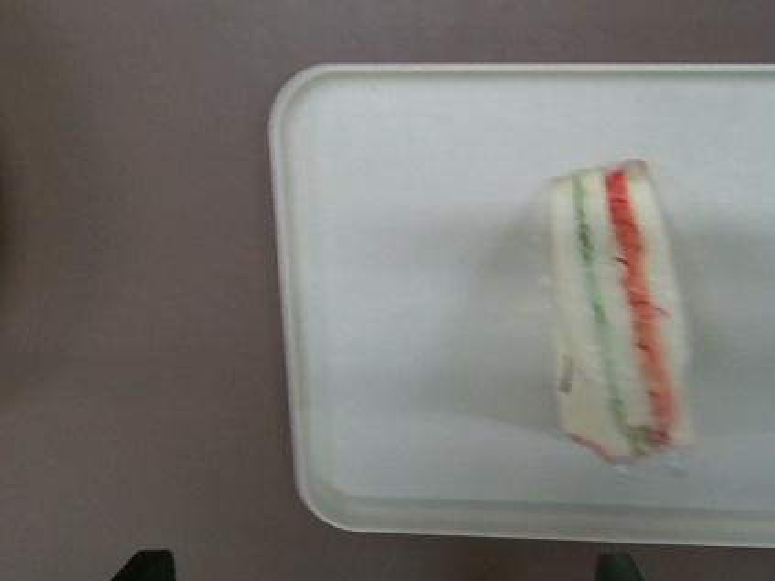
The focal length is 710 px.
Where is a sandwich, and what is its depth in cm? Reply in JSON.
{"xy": [625, 314], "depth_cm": 33.9}
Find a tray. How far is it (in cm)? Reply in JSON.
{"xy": [403, 248], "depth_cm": 38.0}
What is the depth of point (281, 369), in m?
0.410
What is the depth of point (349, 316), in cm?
39.5
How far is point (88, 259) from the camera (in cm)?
39.7
